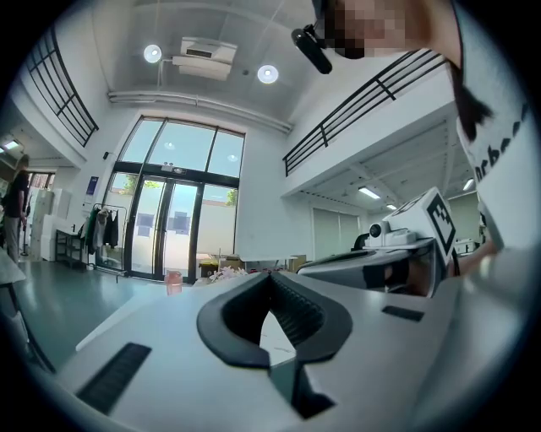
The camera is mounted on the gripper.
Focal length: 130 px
Operator: Please estimate how far the pink cup at x=172, y=280 lies from the point at x=226, y=272. Use centimeters. Roughly is fine. Tell me briefly.
Robot: Around 27 cm.
Operator: What is the direct line distance between point x=285, y=205 and point x=195, y=169 in centimeters? Roughly is fine. Tell me briefly.
Robot: Looks like 255 cm.
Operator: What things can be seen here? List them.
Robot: glass doors, clothes rack, railings, ceiling lights, gripper, people
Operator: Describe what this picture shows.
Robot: A fisheye view from a gripper shows a tall white room with large glass doors, upper-level railings, a rack of clothes and a person close by on the right.
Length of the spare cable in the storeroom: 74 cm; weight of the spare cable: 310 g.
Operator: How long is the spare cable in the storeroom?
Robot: 74 cm
Operator: Please report the distance between the lens and point x=351, y=229. Use centimeters. Roughly is fine. Tell me briefly.
Robot: Somewhere near 481 cm.
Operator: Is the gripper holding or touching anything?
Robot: The gripper doesn't appear to be holding anything.
